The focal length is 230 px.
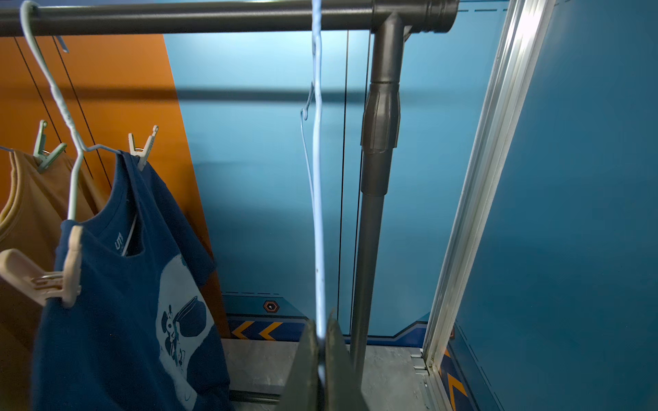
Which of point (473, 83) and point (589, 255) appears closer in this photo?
point (589, 255)

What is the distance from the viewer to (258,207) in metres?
0.530

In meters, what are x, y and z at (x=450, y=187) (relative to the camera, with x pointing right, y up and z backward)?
(0.275, 0.026, -0.494)

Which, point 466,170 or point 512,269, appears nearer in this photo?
point 512,269

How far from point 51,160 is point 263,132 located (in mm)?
339

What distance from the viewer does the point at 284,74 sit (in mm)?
422

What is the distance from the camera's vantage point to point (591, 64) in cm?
28.0

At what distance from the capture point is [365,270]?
260 mm

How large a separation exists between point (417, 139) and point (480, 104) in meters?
0.123

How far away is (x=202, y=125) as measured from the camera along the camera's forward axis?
0.461 m

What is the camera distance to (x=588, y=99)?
282mm

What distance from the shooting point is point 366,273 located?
261mm

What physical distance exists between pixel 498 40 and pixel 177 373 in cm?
71.3

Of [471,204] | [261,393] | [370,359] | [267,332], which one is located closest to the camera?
[471,204]

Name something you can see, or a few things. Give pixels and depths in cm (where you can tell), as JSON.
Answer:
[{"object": "bare pale blue wire hanger", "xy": [318, 212]}, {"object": "black metal rail", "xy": [214, 17], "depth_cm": 17.9}]

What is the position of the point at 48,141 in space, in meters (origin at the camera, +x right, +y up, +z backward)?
(-0.577, 0.117, -0.484)

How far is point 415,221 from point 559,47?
341 mm

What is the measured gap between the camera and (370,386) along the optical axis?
57.5 centimetres
